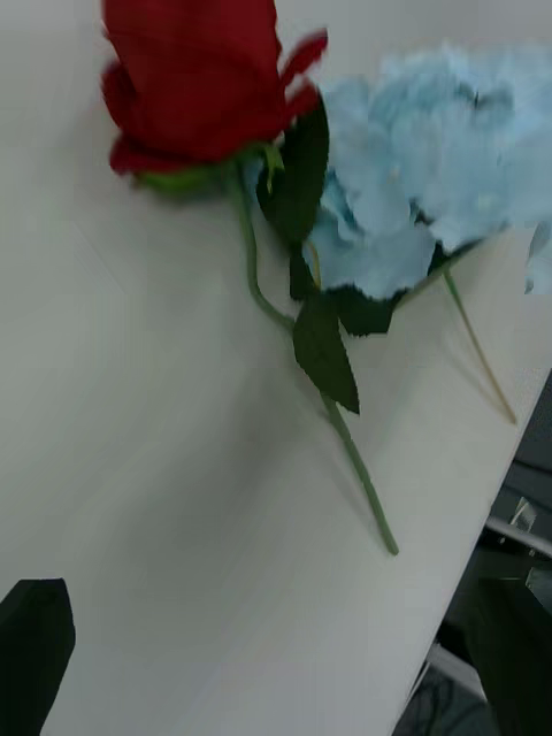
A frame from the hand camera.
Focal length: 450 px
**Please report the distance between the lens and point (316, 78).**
Approx. 25.5 cm

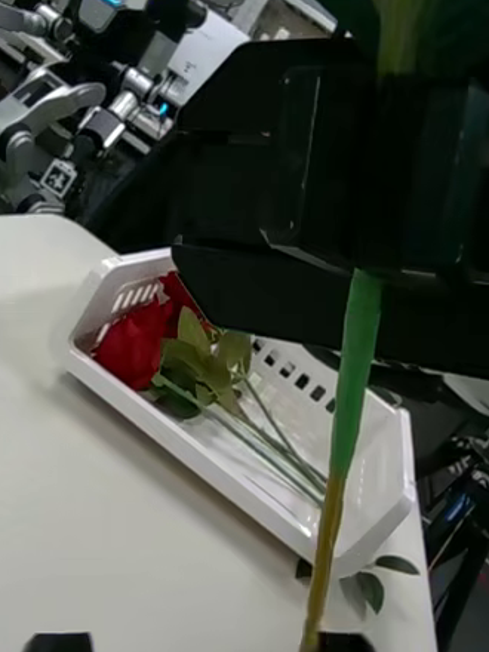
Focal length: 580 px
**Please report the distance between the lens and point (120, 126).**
Approx. 193.2 cm

